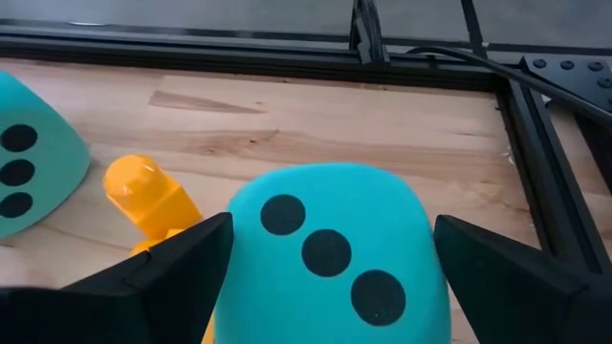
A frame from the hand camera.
Query: What is the Euclidean distance from the gripper fingertips to the cyan die?
[A] 1.2 centimeters
[B] 2.3 centimeters
Result: [A]
